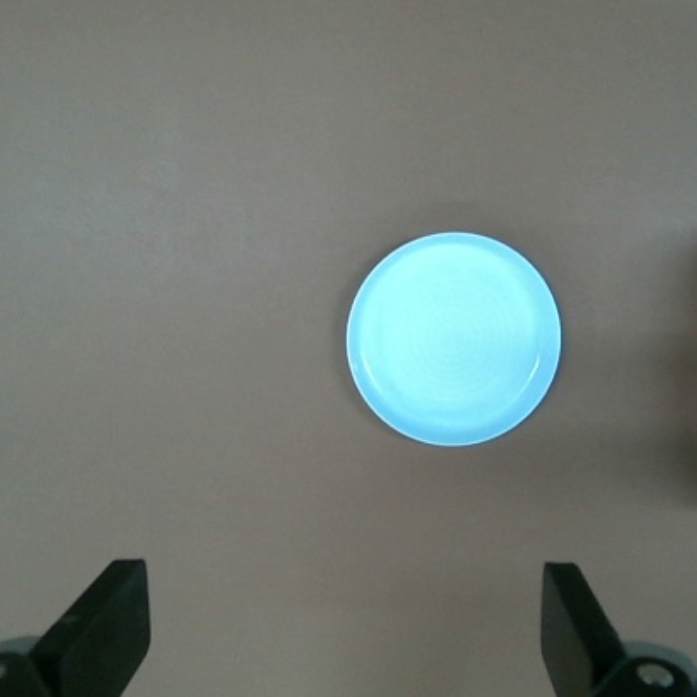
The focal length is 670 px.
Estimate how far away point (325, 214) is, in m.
0.588
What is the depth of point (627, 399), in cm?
60.9
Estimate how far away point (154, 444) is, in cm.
60.7
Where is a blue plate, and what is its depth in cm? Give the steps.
Pixel: (452, 323)
Edge pixels: (378, 414), (528, 264)
Size in pixels = sqrt((528 - 378)^2 + (414 - 264)^2) = 212 px
Actual size ≈ 18.5 cm
Depth = focal length * actual size / size in pixels = 670 * 18.5 / 212 = 58.5 cm
